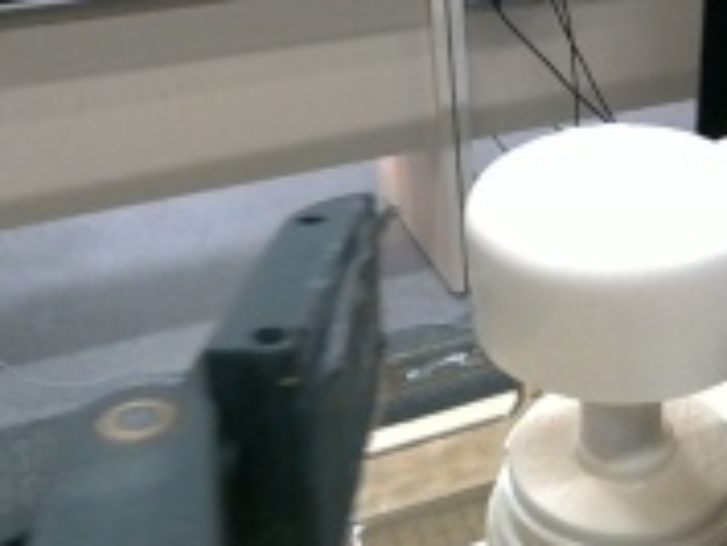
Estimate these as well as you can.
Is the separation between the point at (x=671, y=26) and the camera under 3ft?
No
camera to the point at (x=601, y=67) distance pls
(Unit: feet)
It's 5.2ft away.
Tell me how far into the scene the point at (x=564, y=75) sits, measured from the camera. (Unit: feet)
Somewhere near 5.1ft.
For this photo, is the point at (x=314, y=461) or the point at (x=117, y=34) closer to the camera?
It's the point at (x=314, y=461).
